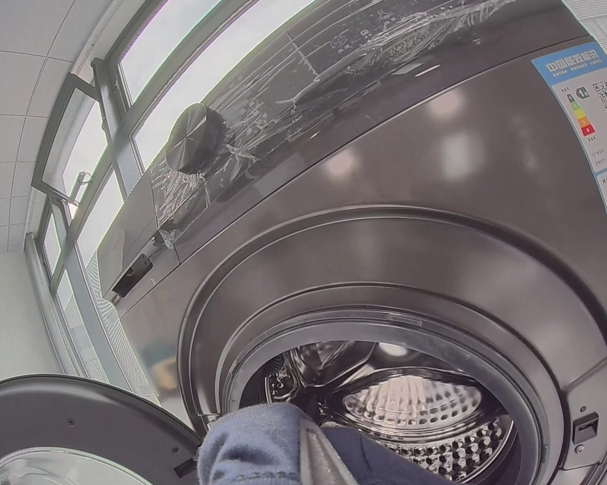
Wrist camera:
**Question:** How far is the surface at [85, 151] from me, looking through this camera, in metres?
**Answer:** 1.703 metres.

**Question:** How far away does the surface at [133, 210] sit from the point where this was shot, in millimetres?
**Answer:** 258 millimetres.

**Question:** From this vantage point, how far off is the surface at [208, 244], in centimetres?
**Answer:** 21.0 centimetres.

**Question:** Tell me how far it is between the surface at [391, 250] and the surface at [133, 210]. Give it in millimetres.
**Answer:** 275 millimetres.

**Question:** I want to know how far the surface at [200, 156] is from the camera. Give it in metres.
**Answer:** 0.194 metres.

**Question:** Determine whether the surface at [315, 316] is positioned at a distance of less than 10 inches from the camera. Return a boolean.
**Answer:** True

